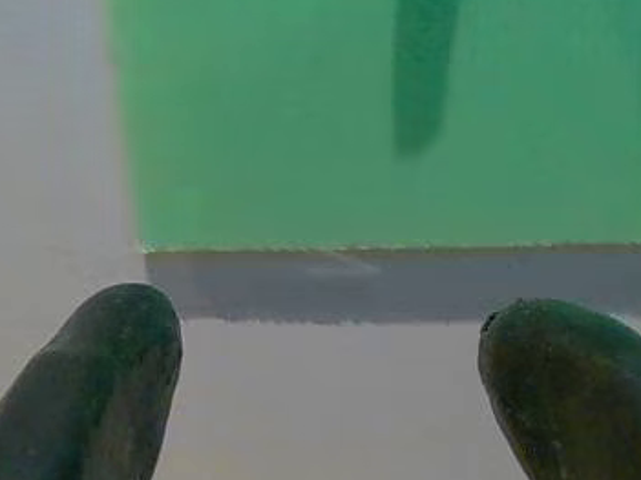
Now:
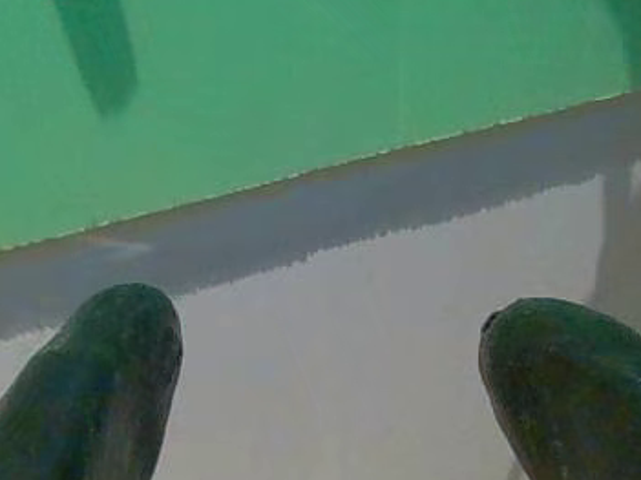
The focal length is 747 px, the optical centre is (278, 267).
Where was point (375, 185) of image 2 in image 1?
[614, 270]
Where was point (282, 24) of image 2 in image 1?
[586, 104]
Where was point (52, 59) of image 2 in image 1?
[374, 93]
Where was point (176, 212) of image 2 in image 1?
[423, 251]
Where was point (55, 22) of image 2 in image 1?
[389, 63]
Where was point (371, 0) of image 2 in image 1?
out of view
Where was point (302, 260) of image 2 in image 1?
hidden
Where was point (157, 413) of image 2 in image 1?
on the gripper
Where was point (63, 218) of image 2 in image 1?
[328, 233]
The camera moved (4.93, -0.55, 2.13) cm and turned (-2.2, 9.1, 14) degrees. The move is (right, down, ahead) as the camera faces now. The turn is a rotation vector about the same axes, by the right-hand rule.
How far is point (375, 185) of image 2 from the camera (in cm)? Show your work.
Match in image 1: (614, 270)
Lens distortion: small
With the camera's turn undone = (614, 270) rotated by (2.2, -9.1, -14) degrees = (470, 179)
Parallax in x = 470 - 375 = 95 px
Pixels from centre = 470 - 278 = 192 px
Depth = (focal length · move right - pixels from centre · move ahead) / parallax = (747 · 4.93 - 192 · 2.13) / 95 = (3682.71 - 408.96) / 95 = 3273.75 / 95 = 34.5 cm
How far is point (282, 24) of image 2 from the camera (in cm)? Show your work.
Match in image 1: (586, 104)
Lens distortion: small
With the camera's turn undone = (586, 104) rotated by (2.2, -9.1, -14) degrees = (409, 29)
Parallax in x = 409 - 282 = 127 px
Pixels from centre = 409 - 278 = 131 px
Depth = (focal length · move right - pixels from centre · move ahead) / parallax = (747 · 4.93 - 131 · 2.13) / 127 = (3682.71 - 279.03) / 127 = 3403.68 / 127 = 26.8 cm
